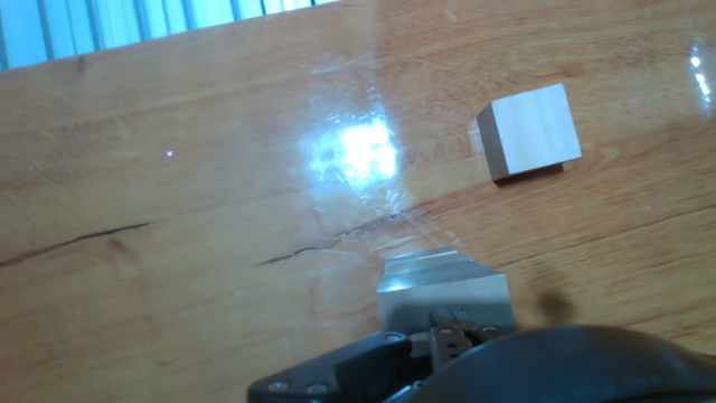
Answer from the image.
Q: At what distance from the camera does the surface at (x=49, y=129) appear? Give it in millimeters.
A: About 468 millimeters.
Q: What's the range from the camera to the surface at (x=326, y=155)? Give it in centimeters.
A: Maybe 46.2 centimeters.
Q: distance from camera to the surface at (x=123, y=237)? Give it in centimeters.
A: It's 46.3 centimeters away.
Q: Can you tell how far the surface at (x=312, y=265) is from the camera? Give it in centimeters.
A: Estimated at 45.8 centimeters.
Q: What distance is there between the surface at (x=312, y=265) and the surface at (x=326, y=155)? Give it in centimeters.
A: About 10.2 centimeters apart.
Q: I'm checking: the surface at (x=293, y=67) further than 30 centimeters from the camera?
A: yes
